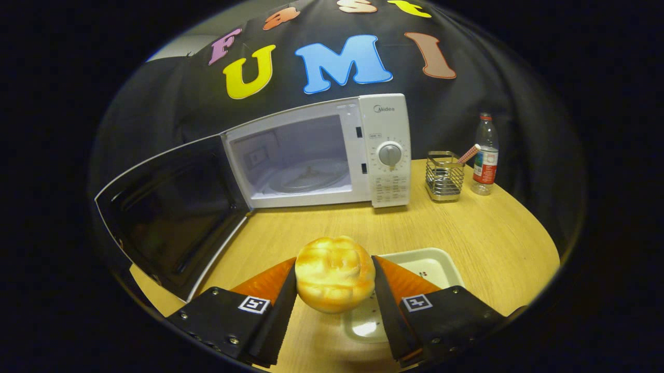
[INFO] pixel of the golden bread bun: (335,274)
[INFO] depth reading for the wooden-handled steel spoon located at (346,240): no wooden-handled steel spoon in this image
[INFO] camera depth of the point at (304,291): 98 mm
